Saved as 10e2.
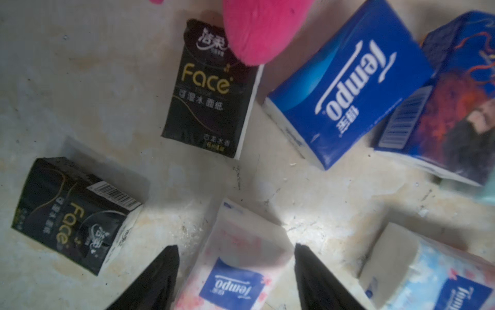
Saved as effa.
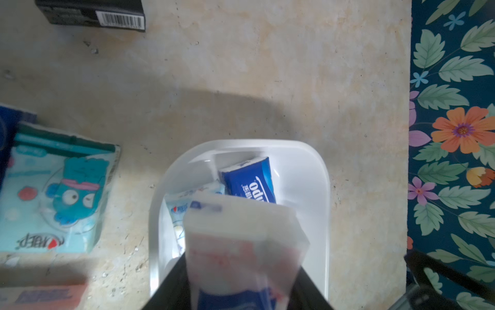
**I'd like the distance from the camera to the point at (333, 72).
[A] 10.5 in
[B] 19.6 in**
[A] 10.5 in

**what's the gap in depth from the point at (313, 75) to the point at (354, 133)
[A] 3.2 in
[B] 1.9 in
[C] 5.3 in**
[B] 1.9 in

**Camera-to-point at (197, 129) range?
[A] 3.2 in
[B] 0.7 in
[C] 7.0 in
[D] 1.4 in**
[C] 7.0 in

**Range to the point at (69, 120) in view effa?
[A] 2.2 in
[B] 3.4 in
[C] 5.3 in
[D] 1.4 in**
[C] 5.3 in

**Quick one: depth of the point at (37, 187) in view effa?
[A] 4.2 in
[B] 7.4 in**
[A] 4.2 in

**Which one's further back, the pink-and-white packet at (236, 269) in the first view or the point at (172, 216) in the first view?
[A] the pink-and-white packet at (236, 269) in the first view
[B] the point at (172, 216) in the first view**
[B] the point at (172, 216) in the first view

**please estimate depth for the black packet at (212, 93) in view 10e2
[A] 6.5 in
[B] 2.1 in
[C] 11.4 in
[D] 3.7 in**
[D] 3.7 in

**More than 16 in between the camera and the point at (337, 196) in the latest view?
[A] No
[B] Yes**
[A] No

